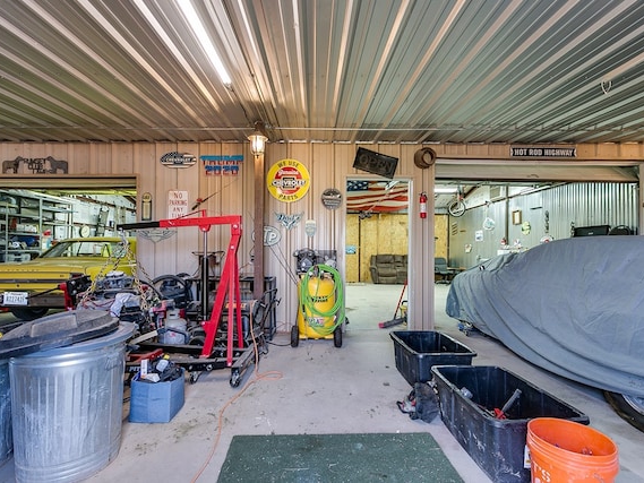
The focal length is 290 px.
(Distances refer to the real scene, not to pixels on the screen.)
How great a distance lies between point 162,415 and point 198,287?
2373 millimetres

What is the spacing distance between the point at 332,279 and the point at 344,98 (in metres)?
2.36

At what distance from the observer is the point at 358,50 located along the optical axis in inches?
103

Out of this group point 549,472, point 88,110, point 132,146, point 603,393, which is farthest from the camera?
point 132,146

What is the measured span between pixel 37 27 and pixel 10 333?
2.42 metres

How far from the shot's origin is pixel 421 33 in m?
2.43

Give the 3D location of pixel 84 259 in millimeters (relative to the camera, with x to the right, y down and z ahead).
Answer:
(-3880, 292, 4676)

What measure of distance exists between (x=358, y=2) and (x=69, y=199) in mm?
9815

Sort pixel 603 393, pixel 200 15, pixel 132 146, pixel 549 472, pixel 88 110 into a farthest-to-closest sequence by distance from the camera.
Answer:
pixel 132 146
pixel 88 110
pixel 603 393
pixel 200 15
pixel 549 472

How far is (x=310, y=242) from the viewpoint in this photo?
475 cm

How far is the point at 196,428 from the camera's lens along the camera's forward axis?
7.09 ft

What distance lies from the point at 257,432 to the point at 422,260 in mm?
3541

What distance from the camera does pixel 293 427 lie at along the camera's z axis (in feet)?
7.19

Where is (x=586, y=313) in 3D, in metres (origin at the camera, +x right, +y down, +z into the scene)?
(2.12, 0.58, 2.42)

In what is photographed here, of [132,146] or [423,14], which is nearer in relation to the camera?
[423,14]

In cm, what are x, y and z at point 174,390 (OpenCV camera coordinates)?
(-117, 119, 230)

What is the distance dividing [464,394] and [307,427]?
1.17 m

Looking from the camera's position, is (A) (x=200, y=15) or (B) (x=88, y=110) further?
(B) (x=88, y=110)

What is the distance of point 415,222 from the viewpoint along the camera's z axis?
15.8ft

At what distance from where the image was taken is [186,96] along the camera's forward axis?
3408 mm

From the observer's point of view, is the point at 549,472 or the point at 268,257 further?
the point at 268,257

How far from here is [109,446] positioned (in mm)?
1755

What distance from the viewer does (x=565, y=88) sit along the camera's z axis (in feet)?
10.7
